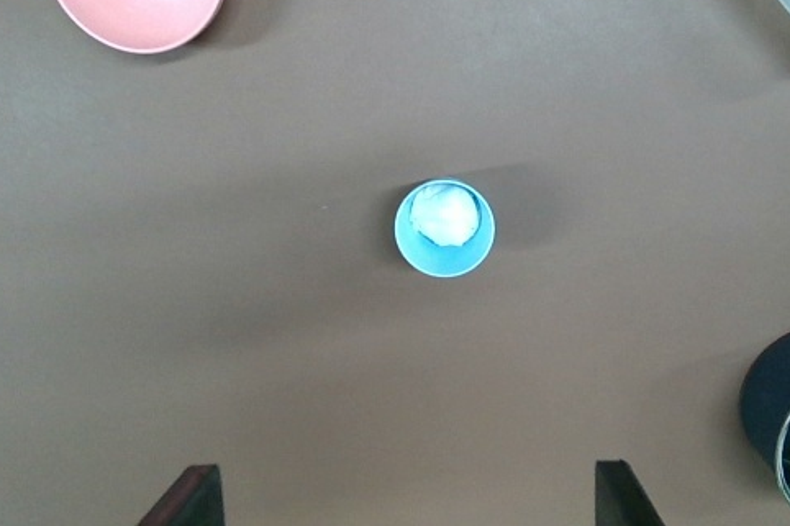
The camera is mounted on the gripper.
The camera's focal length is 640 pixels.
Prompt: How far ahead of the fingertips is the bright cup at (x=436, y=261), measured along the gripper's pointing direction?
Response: It's 38.3 cm.

